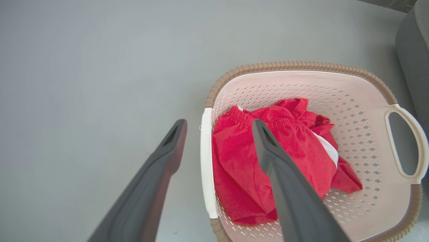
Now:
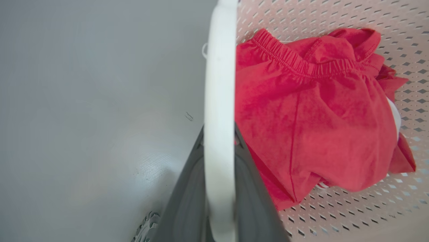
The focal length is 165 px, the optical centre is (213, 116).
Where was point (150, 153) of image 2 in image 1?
out of view
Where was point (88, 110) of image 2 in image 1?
[88, 233]
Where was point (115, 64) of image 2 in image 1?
[131, 173]
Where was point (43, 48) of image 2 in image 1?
[52, 155]
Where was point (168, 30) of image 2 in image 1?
[194, 133]
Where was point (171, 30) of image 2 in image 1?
[197, 132]
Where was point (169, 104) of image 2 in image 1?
[191, 222]
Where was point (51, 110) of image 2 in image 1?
[42, 233]
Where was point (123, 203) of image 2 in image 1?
out of view
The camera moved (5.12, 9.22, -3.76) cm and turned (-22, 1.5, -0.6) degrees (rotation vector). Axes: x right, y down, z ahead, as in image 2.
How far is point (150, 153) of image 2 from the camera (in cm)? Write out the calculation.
Same point in image 1: out of view, so can't triangulate
Depth by eye ~ 37.8 cm
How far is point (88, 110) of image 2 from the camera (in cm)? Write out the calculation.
Same point in image 1: (88, 233)
Lens distortion: too large to triangulate
Depth by eye ~ 34.3 cm
